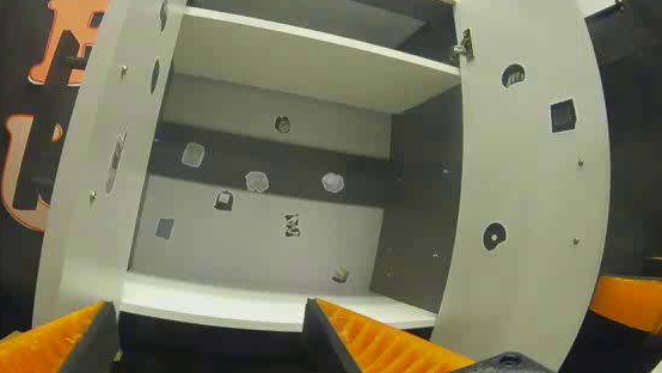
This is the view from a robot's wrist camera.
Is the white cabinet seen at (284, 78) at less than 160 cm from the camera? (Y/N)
Y

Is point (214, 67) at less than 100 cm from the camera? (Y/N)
Y

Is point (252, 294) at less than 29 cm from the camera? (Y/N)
N

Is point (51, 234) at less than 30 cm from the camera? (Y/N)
Y

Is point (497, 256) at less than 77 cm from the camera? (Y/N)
Y

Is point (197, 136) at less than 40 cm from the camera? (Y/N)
N

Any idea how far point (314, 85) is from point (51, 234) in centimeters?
~61.9 cm

